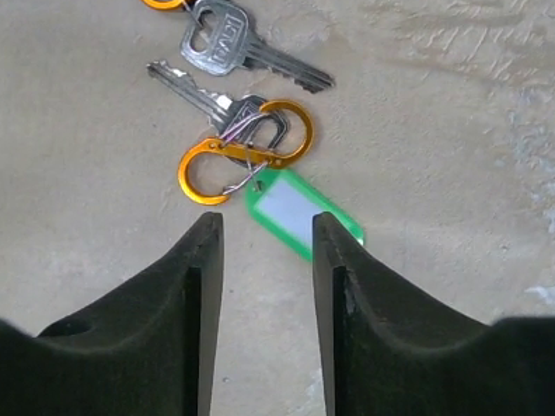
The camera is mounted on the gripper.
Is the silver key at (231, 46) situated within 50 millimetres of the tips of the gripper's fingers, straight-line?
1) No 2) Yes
1) No
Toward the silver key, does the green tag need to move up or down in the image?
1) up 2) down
1) up
